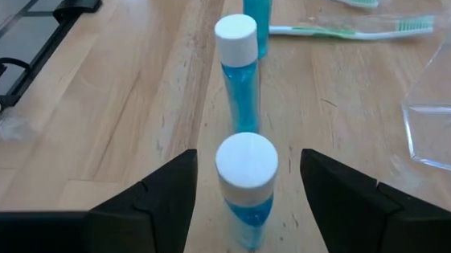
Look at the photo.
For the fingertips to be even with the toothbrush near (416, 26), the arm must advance 154 mm.
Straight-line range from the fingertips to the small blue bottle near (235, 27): 69 mm.
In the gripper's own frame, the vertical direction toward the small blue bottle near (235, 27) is up.
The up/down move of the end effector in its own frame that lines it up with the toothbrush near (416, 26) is 49 mm up.
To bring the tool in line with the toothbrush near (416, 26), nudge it right.
